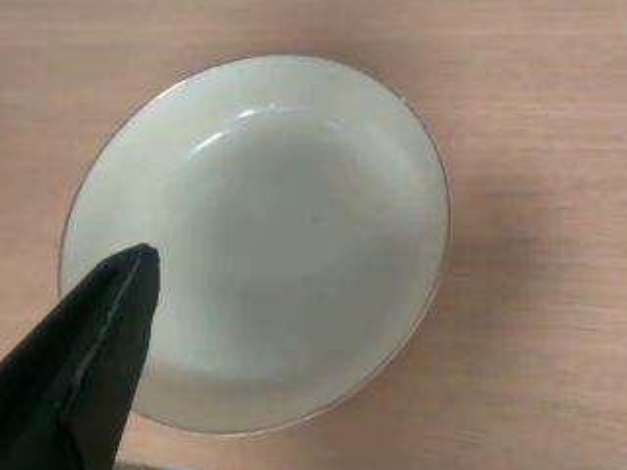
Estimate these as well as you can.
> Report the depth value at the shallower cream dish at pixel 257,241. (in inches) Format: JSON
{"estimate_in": 9.2}
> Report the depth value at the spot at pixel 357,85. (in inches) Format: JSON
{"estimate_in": 9.4}
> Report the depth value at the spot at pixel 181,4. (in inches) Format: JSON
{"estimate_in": 11.8}
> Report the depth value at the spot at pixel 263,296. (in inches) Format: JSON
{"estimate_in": 8.9}
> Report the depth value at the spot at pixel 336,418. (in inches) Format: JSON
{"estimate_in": 7.9}
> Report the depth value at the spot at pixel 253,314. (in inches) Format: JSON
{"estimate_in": 8.8}
